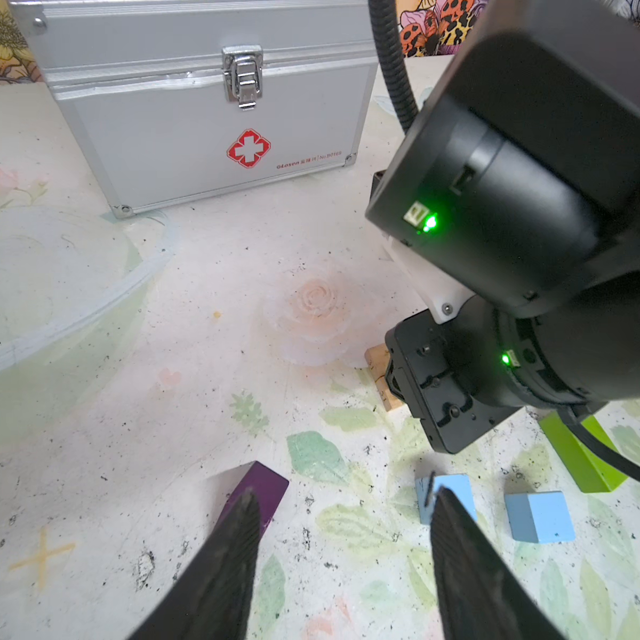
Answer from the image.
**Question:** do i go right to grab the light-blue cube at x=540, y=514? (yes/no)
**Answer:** Yes

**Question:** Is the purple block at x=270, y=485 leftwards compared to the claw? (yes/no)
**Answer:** Yes

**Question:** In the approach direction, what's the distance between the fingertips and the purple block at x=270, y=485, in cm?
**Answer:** About 11.0 cm

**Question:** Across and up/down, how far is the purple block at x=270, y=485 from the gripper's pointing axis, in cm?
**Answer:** Left by 5.2 cm; down by 12.6 cm

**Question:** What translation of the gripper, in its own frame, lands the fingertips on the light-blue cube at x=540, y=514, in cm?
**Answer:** Right by 13.8 cm; down by 14.9 cm; forward by 10.4 cm

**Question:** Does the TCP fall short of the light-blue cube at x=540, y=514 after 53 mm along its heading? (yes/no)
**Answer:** Yes

